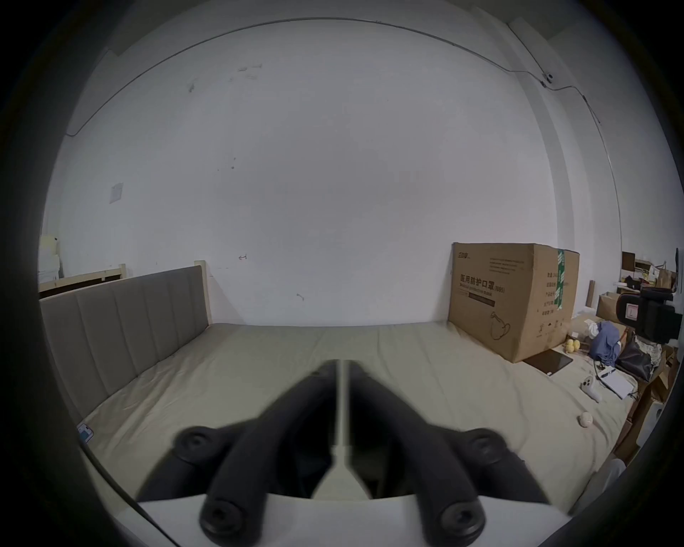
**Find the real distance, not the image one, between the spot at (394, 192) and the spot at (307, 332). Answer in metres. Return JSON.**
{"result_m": 0.914}

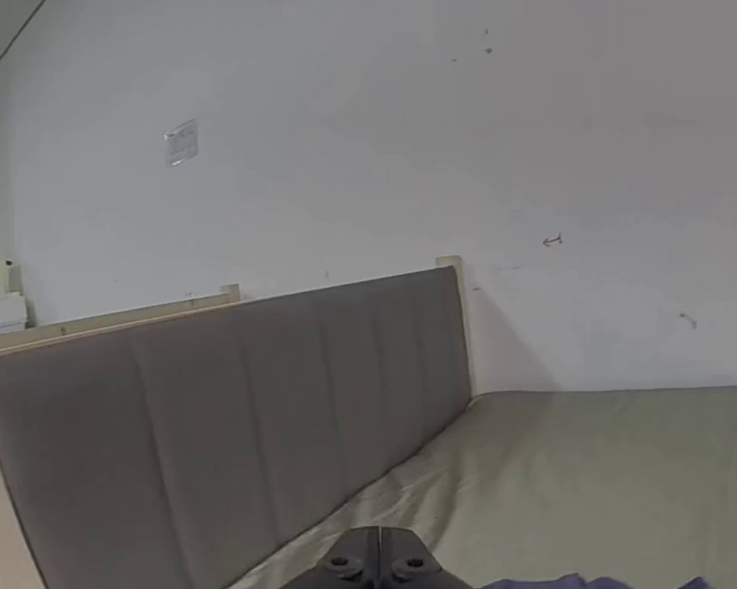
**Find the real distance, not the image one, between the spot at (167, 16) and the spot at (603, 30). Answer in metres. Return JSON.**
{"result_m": 1.831}

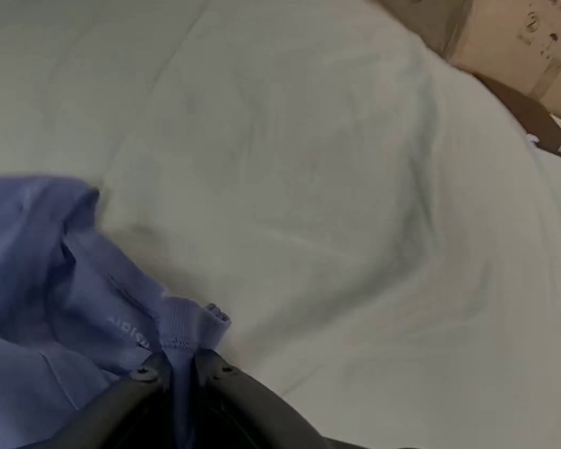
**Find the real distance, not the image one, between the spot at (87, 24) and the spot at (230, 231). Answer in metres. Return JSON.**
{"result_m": 0.380}

